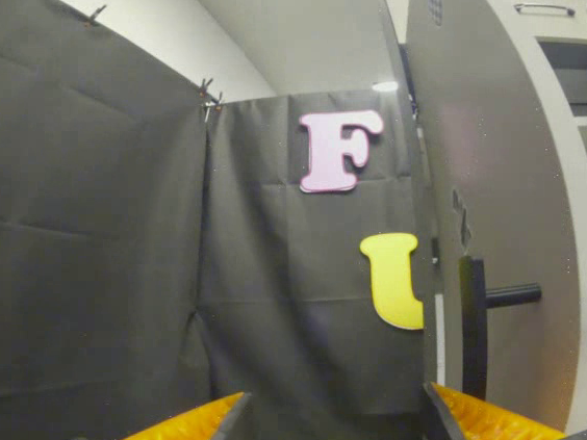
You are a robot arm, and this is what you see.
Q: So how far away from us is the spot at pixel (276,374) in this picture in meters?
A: 1.01 meters
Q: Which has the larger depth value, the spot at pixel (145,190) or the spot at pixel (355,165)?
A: the spot at pixel (355,165)
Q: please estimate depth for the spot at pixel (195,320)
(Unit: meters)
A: 1.06 meters
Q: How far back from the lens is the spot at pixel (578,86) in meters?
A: 0.44 meters
